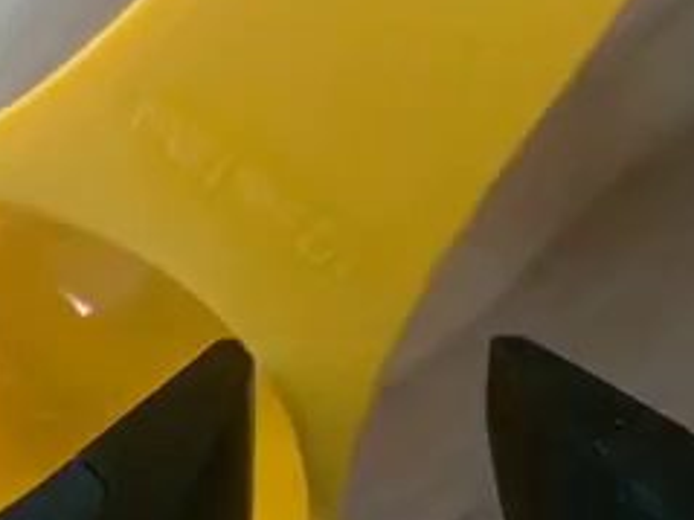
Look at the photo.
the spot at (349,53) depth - 8.0 centimeters
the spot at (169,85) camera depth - 8.1 centimeters
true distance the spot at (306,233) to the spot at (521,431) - 3.0 centimeters
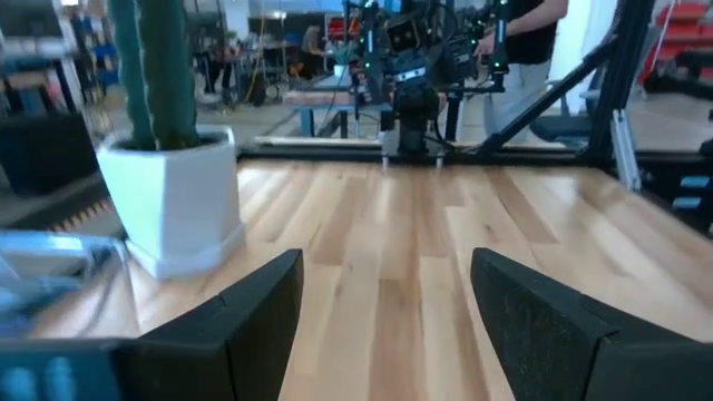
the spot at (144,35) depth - 31.6 centimeters
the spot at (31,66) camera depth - 332.4 centimeters
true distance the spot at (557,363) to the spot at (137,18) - 38.5 centimeters
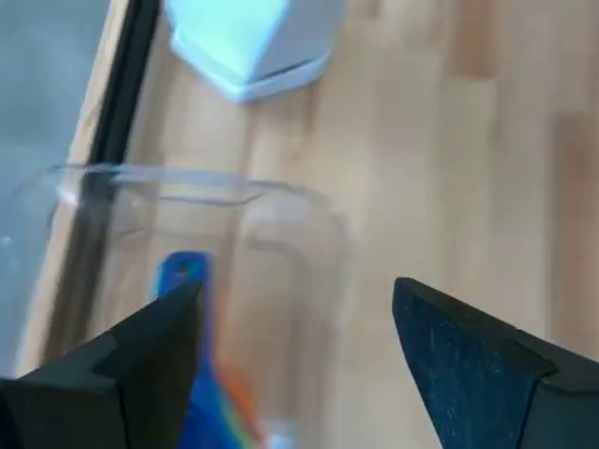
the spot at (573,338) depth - 28.6 centimeters
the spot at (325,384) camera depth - 27.3 centimeters
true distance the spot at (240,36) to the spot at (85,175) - 15.2 centimeters
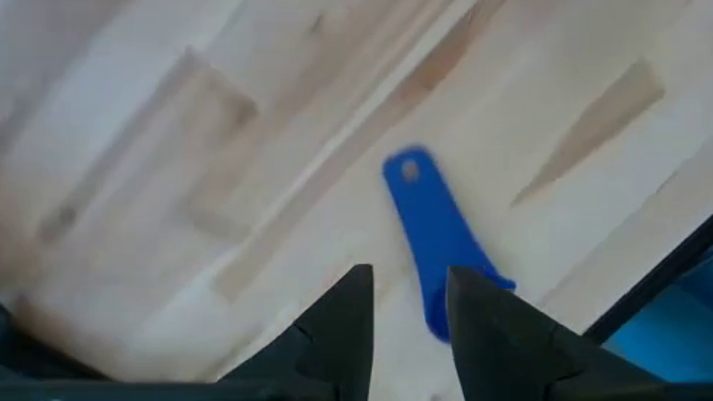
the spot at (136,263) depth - 26.3 centimeters
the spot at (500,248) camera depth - 30.1 centimeters
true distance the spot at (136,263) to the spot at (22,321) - 7.1 centimeters
